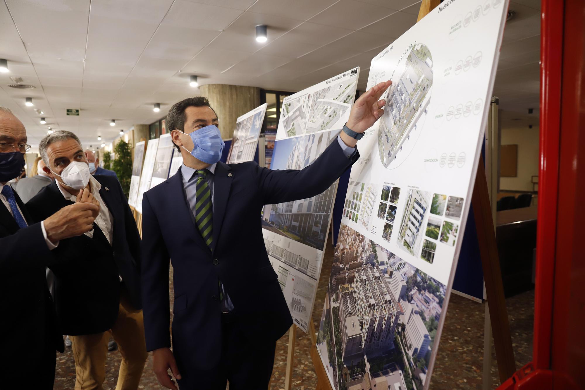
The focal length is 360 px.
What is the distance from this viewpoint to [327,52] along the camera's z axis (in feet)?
18.5

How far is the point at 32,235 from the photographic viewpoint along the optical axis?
1202 mm

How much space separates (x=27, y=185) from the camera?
10.1 ft

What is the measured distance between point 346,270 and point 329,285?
0.19 m

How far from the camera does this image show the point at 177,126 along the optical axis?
1566 mm

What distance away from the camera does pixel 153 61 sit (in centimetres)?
571

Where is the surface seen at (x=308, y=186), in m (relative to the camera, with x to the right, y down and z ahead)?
(0.06, -0.03, 1.34)

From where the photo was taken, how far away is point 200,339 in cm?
132

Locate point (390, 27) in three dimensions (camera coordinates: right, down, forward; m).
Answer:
(1.25, -2.15, 4.62)

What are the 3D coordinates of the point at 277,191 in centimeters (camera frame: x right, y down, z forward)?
(-6, -1, 143)

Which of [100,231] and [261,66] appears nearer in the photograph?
[100,231]

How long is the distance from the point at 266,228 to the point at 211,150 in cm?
85

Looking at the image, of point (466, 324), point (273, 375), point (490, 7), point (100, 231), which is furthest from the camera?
point (466, 324)

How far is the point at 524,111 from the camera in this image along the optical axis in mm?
11133

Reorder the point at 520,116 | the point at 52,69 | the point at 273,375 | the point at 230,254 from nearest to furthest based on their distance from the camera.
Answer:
1. the point at 230,254
2. the point at 273,375
3. the point at 52,69
4. the point at 520,116

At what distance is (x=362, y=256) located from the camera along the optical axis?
1.15 metres

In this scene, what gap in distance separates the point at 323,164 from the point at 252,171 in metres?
0.32

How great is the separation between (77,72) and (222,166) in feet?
20.2

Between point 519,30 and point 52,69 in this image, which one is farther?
point 52,69

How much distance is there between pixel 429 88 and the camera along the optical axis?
0.91 meters

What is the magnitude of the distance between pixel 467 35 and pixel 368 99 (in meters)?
0.42

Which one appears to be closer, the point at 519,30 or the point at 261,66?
the point at 519,30

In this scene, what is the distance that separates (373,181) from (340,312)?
0.46m
